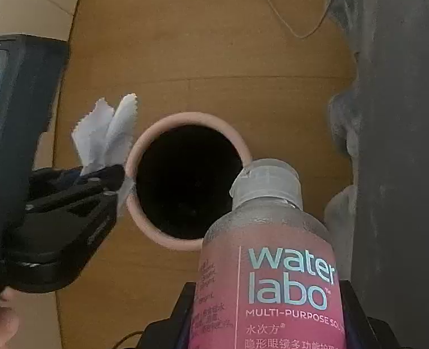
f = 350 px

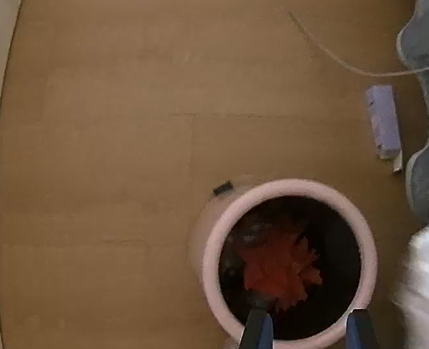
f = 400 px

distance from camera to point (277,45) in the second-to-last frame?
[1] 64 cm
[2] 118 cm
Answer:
1
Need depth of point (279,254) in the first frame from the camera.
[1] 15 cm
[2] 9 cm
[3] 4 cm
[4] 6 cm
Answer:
2
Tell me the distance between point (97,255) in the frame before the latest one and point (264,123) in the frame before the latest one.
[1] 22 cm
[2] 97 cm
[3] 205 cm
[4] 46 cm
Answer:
4
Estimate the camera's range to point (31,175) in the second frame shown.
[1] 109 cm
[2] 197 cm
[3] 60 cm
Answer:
3
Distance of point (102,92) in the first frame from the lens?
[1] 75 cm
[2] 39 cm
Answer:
1
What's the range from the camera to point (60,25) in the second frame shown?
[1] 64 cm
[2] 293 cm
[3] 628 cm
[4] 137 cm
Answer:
1
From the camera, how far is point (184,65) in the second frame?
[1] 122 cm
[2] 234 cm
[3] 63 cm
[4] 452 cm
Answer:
3
